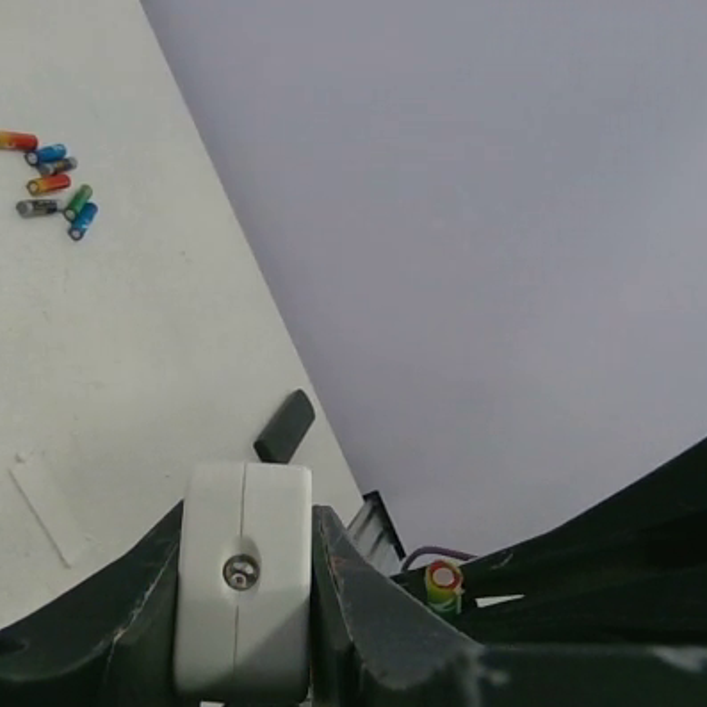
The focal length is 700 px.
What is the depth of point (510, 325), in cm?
78.7
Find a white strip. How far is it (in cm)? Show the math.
Position in the image: (32, 479)
Edge pixels: (21, 458), (80, 556)
Size in pixels = √((80 − 21)² + (556 − 458)²) = 114 px
Real size ≈ 6.2 cm
Depth = focal length × real size / size in pixels = 700 × 6.2 / 114 = 38.1 cm
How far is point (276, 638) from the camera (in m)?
0.099
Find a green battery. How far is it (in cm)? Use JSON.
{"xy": [81, 196], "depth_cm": 51.1}
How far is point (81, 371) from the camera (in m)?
0.450
